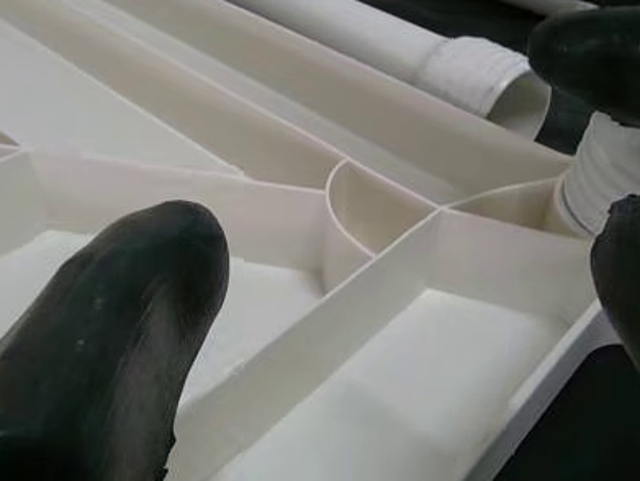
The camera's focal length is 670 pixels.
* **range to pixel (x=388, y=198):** 6.8 inches
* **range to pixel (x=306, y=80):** 9.4 inches
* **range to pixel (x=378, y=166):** 8.8 inches
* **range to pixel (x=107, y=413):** 2.5 inches
